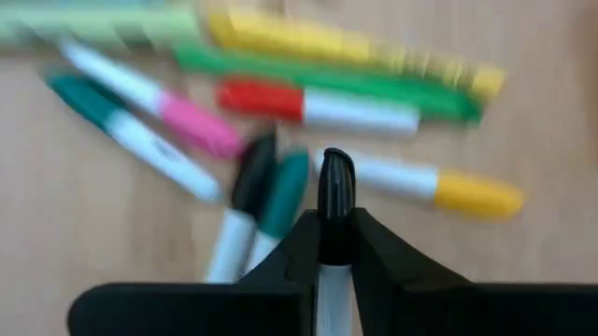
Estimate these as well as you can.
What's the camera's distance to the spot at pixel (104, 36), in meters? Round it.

It's roughly 0.13 meters from the lens.

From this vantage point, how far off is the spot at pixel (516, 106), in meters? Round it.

I'd say 0.14 meters.

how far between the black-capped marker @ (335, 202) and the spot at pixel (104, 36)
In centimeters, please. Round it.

They're about 12 centimeters apart.

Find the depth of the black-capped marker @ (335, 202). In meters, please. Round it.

Approximately 0.09 meters.

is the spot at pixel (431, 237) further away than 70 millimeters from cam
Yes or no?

Yes

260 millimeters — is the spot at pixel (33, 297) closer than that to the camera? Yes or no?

Yes

